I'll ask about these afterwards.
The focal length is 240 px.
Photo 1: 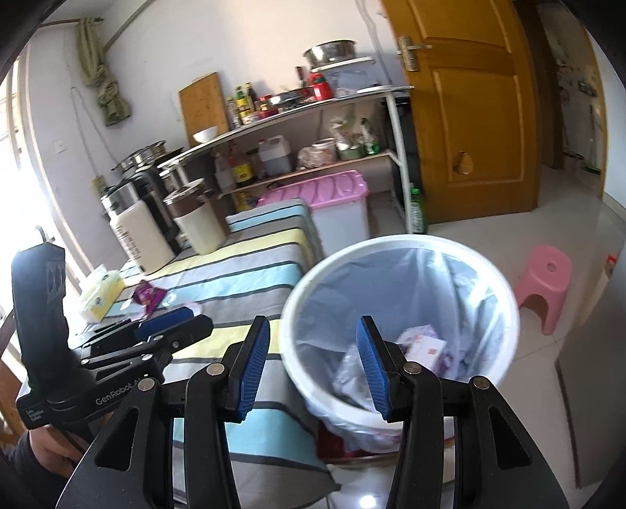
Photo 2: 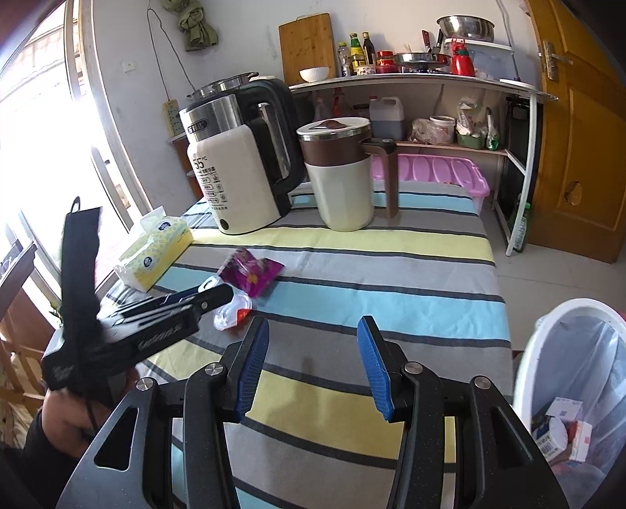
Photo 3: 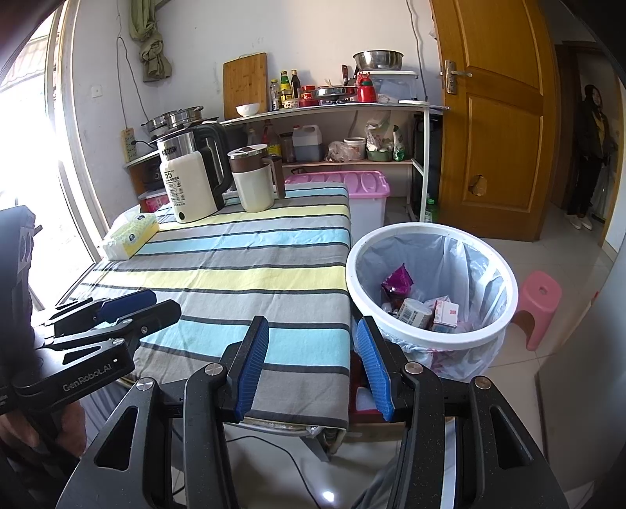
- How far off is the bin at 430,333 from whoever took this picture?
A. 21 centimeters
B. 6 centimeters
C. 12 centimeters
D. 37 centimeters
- A
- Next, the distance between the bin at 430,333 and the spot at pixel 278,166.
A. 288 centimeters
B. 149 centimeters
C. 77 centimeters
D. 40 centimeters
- D
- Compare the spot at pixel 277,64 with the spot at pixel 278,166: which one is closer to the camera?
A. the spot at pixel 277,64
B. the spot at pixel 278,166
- B
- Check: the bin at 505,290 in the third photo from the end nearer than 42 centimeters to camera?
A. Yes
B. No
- A
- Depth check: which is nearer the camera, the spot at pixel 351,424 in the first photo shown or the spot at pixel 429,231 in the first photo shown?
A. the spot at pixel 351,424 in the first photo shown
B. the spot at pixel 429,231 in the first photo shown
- A
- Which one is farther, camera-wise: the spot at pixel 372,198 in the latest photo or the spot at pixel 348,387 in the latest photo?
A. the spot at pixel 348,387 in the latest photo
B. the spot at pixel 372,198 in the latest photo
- B
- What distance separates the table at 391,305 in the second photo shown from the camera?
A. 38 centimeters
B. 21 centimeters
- B
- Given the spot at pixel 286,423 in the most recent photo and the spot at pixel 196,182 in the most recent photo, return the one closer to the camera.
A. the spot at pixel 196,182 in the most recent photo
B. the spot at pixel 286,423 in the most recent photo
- B
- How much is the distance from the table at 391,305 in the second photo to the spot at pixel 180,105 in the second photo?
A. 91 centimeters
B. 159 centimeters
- B
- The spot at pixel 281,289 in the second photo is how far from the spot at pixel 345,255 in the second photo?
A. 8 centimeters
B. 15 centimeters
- A
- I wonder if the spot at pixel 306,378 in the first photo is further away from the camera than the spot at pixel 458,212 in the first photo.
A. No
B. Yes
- A
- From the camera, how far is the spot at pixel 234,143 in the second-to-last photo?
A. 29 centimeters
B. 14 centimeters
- A
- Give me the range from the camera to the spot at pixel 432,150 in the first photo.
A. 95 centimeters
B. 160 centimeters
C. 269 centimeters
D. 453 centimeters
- A
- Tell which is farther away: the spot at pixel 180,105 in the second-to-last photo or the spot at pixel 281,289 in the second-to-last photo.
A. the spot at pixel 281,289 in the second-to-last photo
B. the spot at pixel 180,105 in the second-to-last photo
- B
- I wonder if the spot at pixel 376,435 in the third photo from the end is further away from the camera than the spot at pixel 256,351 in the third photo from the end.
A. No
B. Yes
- B
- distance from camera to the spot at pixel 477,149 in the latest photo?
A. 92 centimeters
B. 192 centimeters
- A
